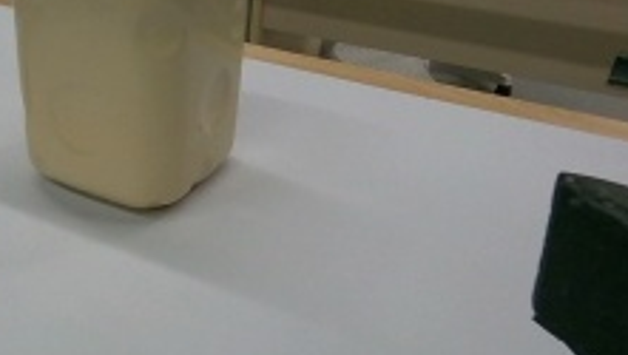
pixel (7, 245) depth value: 229 mm.
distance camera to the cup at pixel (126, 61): 221 mm.
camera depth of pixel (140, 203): 254 mm.
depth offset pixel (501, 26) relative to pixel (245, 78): 952 mm.
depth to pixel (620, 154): 390 mm.
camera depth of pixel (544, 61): 1385 mm.
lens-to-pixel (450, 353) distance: 220 mm.
